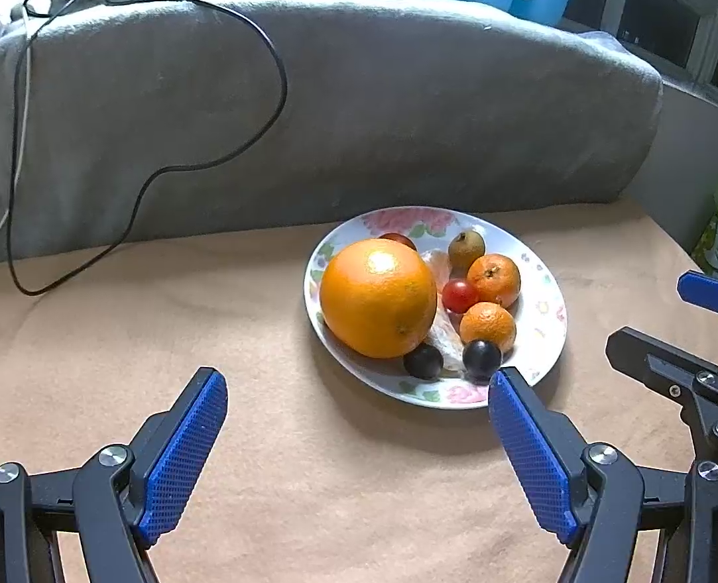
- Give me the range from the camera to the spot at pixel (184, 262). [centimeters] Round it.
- 30 cm
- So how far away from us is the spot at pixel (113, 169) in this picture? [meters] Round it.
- 0.26 m
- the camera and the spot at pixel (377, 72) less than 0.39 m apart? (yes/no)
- Yes
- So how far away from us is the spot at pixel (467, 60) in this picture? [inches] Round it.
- 11 in
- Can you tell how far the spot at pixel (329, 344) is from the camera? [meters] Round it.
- 0.23 m
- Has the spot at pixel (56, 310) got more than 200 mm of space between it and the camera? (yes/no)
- Yes
